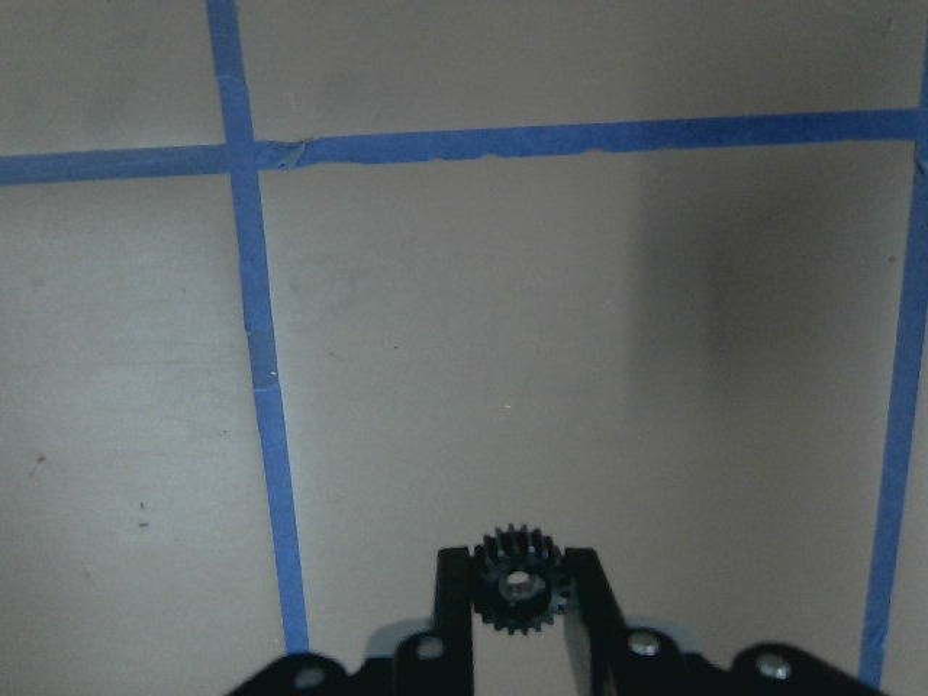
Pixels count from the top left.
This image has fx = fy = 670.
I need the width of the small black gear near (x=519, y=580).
1.9 centimetres
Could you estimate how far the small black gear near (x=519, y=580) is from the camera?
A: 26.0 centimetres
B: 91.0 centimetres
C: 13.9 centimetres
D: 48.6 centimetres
C: 13.9 centimetres
